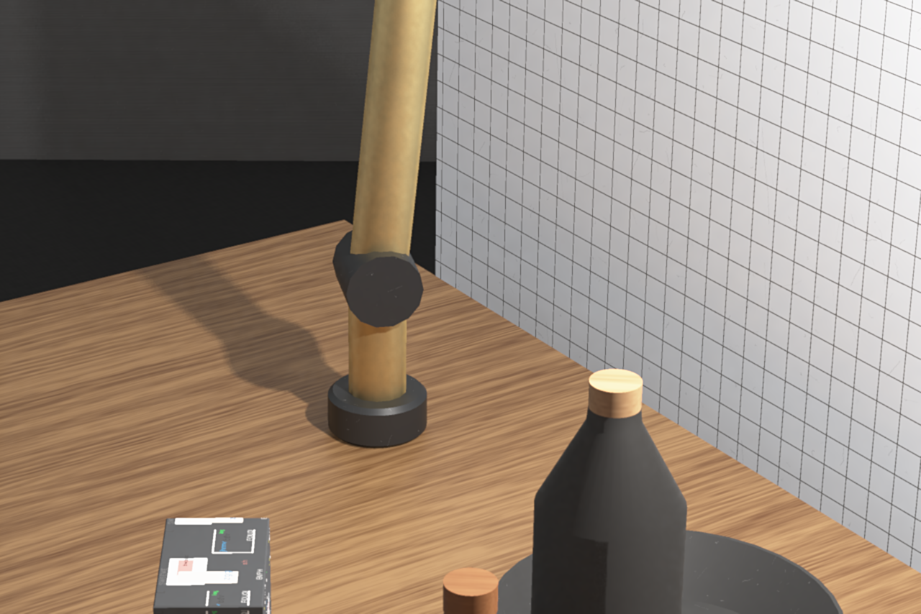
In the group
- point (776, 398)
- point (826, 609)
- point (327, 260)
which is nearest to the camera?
point (826, 609)

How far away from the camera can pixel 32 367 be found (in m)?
2.163

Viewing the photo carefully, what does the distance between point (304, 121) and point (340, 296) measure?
280.9 centimetres

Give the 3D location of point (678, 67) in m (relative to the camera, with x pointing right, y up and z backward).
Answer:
(0.183, 0.201, -2.164)

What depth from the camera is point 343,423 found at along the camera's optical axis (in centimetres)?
203.4

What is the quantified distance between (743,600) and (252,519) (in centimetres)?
41.8

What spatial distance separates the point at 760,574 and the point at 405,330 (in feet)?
1.239

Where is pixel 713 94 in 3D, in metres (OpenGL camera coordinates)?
(0.210, 0.176, -2.132)

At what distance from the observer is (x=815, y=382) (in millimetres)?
2105

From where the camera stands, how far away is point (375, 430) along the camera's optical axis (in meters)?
2.026

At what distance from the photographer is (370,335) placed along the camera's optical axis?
201.0 centimetres

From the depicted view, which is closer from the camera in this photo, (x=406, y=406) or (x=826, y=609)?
(x=826, y=609)

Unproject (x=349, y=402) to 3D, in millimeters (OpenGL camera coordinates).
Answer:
(-88, -75, -2032)

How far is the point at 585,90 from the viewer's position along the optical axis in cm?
228.4

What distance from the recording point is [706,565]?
5.980 ft

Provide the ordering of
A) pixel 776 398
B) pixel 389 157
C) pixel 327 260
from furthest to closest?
pixel 327 260
pixel 776 398
pixel 389 157

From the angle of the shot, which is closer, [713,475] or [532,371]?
[713,475]

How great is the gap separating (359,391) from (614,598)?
0.614 meters

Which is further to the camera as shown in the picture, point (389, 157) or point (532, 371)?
point (532, 371)

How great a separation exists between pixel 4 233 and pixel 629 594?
3.450 m

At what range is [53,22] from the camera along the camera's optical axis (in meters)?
4.987

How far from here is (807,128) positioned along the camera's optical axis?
2041 mm

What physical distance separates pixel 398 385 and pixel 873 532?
40.5cm
